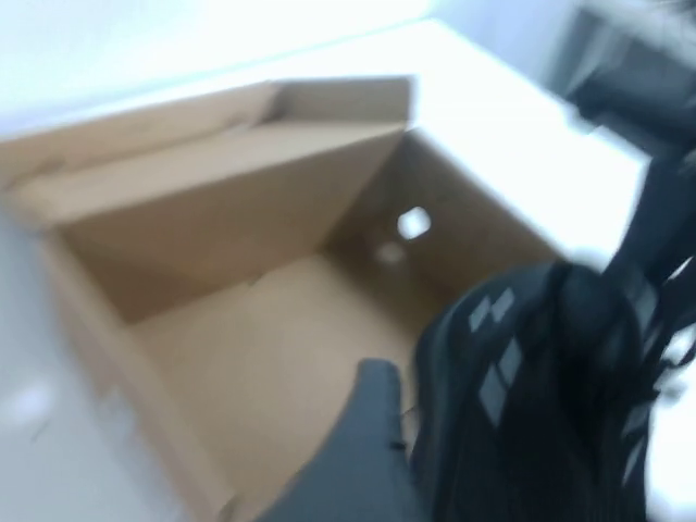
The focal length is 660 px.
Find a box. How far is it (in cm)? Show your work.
Position in the image: (257, 238)
Edge pixels: (80, 361), (416, 129)
Span in the image = sqrt((416 - 80)**2 + (361 - 129)**2) = 408 px
Actual span ~ 31.6 cm
Distance from the camera = focal length * actual span / span in the image = 660 * 31.6 / 408 = 51.1 cm
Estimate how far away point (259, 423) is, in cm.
47.3
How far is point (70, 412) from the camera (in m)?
0.455
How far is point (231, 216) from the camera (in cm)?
49.4
